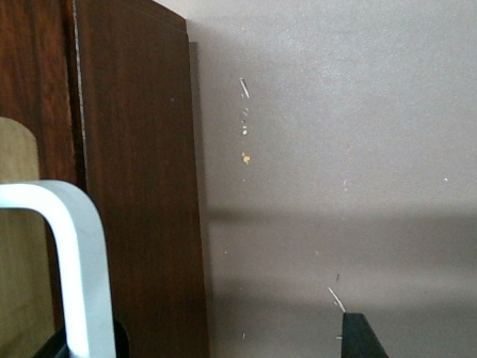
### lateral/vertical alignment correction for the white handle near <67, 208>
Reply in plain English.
The in-plane displacement between the gripper axis and the white handle near <67, 208> amounts to 4.1 centimetres to the left and 5.4 centimetres up.

